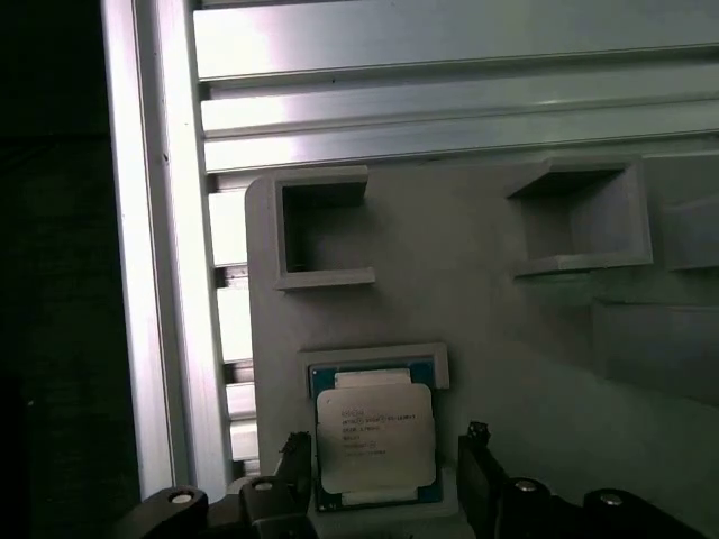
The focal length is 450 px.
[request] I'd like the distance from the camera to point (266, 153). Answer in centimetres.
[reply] Its depth is about 18.9 centimetres.
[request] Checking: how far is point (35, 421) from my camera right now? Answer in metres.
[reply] 0.974 metres or so.
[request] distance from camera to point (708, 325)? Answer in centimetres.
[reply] It's 13.0 centimetres away.
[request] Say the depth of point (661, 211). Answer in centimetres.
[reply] About 18.9 centimetres.
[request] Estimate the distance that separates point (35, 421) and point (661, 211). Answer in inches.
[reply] I'd say 47.5 inches.
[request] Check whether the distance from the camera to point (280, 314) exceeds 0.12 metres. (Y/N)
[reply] Y.
